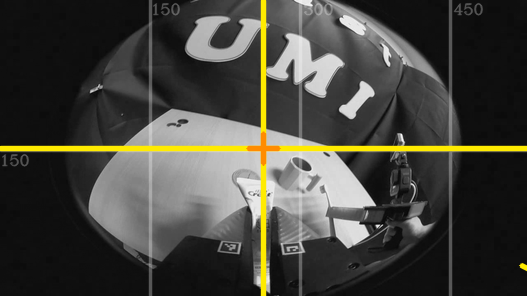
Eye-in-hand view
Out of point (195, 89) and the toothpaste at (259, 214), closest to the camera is the toothpaste at (259, 214).
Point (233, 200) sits thirty-one centimetres from the camera.
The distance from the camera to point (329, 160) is seventy-two centimetres.
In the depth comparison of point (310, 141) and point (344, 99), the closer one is point (344, 99).
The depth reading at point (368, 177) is eighty-five centimetres.
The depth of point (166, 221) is nineteen centimetres.
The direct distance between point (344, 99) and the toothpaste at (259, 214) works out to seventy-nine centimetres.
